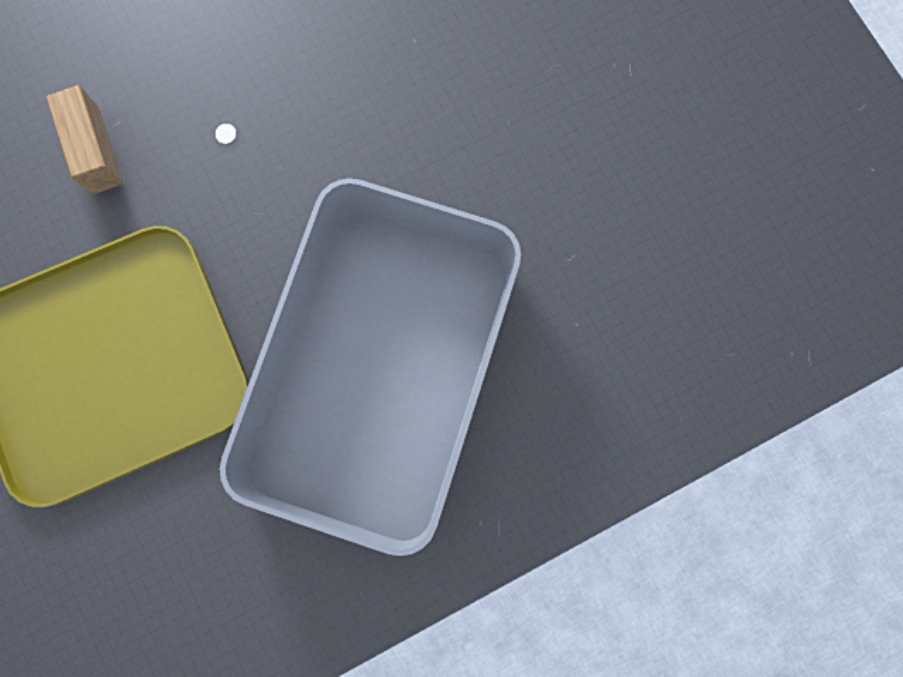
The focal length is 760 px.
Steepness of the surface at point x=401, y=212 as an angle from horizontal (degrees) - 90°
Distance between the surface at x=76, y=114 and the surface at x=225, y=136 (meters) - 0.127 metres
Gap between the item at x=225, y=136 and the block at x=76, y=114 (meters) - 0.095 metres
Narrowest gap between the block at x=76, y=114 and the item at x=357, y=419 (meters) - 0.196 metres
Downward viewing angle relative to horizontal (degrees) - 80°
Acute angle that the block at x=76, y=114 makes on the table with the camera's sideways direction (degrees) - 69°
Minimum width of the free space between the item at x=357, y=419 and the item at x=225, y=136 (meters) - 0.125 metres
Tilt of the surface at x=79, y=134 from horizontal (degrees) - 0°
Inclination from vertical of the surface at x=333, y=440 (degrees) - 90°
